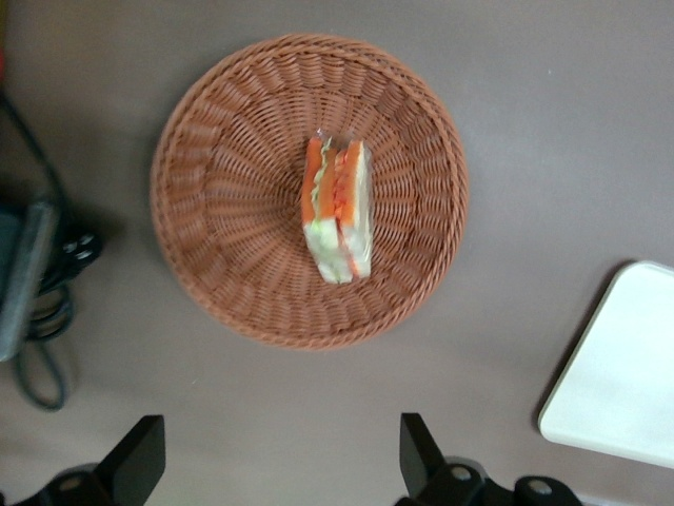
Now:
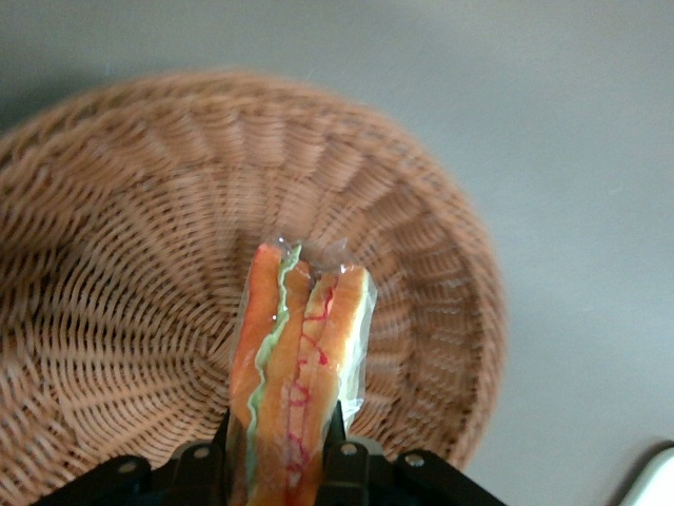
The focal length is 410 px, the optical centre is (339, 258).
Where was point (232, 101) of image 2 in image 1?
[292, 48]
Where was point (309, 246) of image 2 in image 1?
[342, 135]
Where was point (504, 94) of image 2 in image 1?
[458, 17]
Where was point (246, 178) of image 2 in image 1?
[304, 95]
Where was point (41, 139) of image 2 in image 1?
[206, 83]
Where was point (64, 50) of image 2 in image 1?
[202, 40]
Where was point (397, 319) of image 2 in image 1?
[406, 175]
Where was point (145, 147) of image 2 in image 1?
[250, 83]
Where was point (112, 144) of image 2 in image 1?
[235, 83]
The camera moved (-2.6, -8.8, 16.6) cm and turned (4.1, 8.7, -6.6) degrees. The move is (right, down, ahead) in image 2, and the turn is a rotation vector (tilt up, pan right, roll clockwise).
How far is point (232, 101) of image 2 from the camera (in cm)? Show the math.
Match in image 1: (292, 48)
Lens distortion: small
Without the rotation = (292, 48) rotated by (-4.1, -8.7, 6.6) degrees = (253, 72)
Parallax in y = 72 − 101 = -29 px
Pixels from centre = 72 − 258 = -186 px
Depth = (focal length × move down − pixels from centre × move ahead) / parallax = (410 × (-8.8) − (-186) × 16.6) / (-29) = (-3608 − (-3087.6)) / (-29) = -520.4 / (-29) = 17.9 cm
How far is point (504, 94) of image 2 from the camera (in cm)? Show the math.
Match in image 1: (458, 17)
Lens distortion: small
Without the rotation = (458, 17) rotated by (-4.1, -8.7, 6.6) degrees = (413, 73)
Parallax in x = 413 − 504 = -91 px
Pixels from centre = 413 − 339 = 74 px
Depth = (focal length × move right − pixels from centre × move ahead) / parallax = (410 × (-2.6) − 74 × 16.6) / (-91) = (-1066 − 1228.4) / (-91) = -2294.4 / (-91) = 25.2 cm
